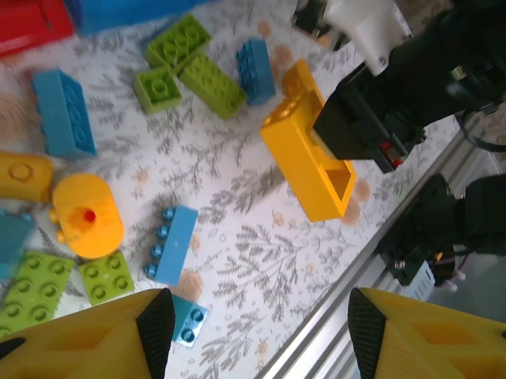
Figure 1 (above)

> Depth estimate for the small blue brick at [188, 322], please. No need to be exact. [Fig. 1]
24 cm
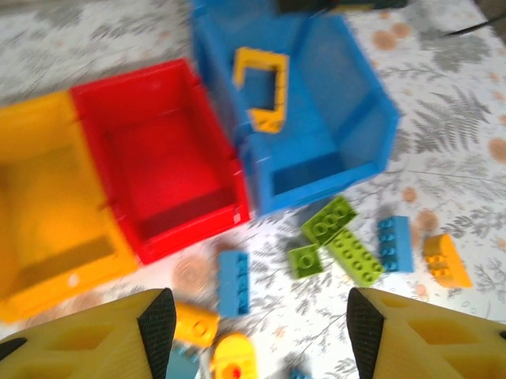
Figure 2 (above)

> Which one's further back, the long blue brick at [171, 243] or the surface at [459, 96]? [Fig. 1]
the long blue brick at [171, 243]
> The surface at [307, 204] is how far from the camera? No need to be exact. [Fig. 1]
27 cm
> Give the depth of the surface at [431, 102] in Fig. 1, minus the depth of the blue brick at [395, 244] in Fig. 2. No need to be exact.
-16 cm
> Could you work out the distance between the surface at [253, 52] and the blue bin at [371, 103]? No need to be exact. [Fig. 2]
16 cm
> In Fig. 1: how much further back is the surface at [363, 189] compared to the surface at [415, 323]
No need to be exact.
34 cm
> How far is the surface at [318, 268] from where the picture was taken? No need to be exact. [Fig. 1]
35 cm
